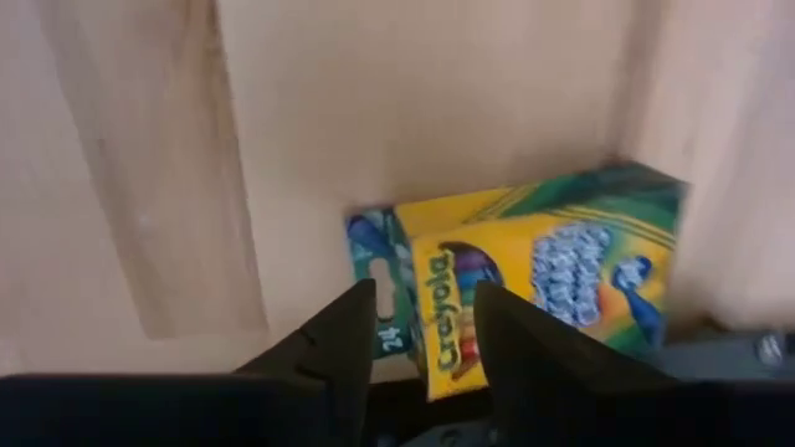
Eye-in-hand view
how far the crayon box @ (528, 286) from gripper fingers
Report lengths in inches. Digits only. 2
